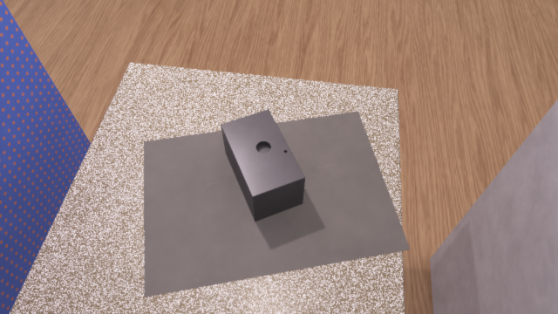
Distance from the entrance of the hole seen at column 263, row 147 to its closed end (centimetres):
1.1cm
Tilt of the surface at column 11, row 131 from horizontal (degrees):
90°
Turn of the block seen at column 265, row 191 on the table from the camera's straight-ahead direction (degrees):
23°
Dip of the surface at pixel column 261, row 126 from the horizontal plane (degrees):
0°
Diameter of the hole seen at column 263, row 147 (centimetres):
2.2cm
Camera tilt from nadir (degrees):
34°
